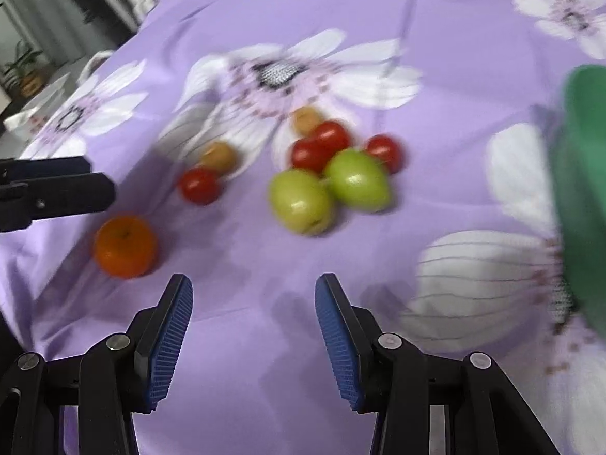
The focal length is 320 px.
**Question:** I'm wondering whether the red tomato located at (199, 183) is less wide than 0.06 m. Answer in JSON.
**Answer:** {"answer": true}

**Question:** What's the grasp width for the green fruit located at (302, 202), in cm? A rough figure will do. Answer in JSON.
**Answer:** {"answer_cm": 3}

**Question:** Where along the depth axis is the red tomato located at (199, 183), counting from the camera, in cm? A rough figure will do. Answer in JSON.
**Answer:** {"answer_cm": 22}

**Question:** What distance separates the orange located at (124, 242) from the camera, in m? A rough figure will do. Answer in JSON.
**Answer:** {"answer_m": 0.19}

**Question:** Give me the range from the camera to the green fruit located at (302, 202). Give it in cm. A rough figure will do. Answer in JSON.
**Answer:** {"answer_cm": 18}

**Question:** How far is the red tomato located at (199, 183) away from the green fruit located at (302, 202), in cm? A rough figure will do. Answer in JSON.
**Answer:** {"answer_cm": 8}

